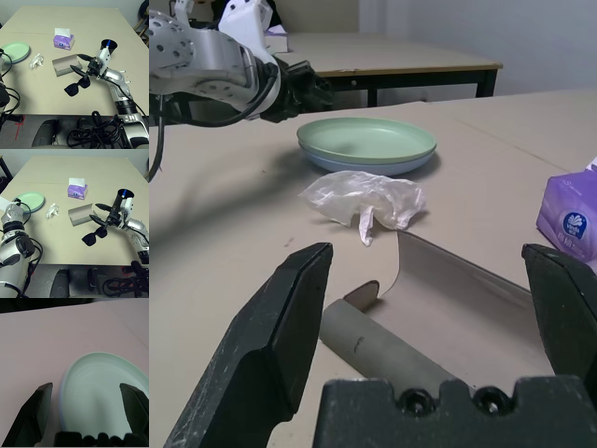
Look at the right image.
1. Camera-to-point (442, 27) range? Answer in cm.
201.5 cm
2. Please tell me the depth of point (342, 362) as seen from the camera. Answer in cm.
22.8 cm
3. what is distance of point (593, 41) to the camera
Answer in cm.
136.0 cm
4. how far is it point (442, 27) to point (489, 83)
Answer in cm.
90.2 cm
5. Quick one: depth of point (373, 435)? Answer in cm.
5.5 cm
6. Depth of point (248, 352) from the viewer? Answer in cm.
7.7 cm
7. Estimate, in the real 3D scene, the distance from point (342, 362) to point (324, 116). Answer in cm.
53.3 cm
